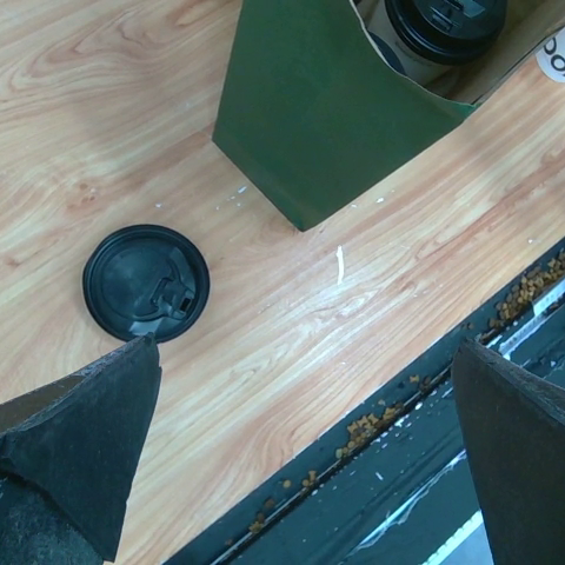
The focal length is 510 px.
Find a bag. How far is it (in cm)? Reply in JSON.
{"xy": [308, 107], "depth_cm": 25.5}
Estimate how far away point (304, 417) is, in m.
0.434
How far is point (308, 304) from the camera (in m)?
0.442
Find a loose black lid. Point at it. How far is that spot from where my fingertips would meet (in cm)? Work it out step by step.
Where the fingertips would meet: pixel (305, 347), depth ≈ 14.9 cm
Loose black lid: pixel (145, 283), depth ≈ 39.1 cm
Forward = object depth - fingertip depth = 39.1 - 14.9 = 24.2 cm
Right of the fingertips ≈ -12.6 cm
Down from the fingertips ≈ -2.1 cm
Distance = √(forward² + right² + down²) = √(24.2² + (-12.6)² + (-2.1)²) = 27.4 cm
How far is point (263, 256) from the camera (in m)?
0.433
